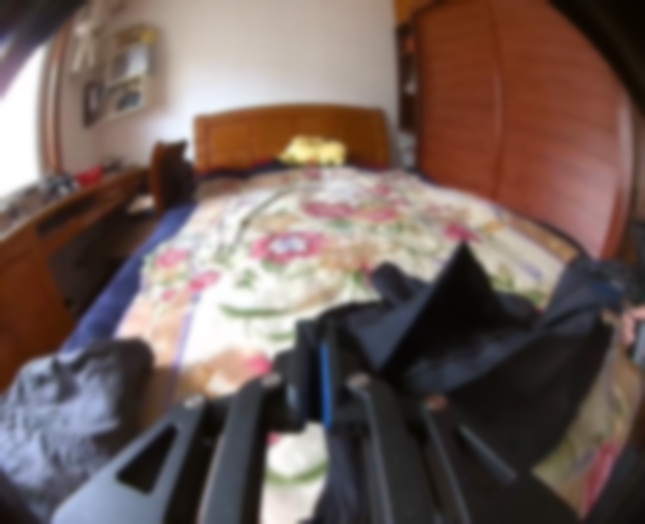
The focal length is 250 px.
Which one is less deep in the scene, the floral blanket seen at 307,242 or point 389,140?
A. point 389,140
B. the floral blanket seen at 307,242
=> B. the floral blanket seen at 307,242
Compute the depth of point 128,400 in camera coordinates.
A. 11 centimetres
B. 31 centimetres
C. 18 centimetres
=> C. 18 centimetres
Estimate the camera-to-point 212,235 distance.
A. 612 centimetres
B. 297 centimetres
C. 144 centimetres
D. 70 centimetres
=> D. 70 centimetres
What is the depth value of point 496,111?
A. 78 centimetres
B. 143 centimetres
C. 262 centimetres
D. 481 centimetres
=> A. 78 centimetres
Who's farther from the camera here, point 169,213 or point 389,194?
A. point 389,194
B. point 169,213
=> A. point 389,194
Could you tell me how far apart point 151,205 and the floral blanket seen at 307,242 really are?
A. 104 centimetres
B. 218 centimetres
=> A. 104 centimetres
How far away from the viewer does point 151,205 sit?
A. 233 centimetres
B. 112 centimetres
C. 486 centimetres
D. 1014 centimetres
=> B. 112 centimetres
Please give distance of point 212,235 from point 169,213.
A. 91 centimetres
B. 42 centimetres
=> B. 42 centimetres
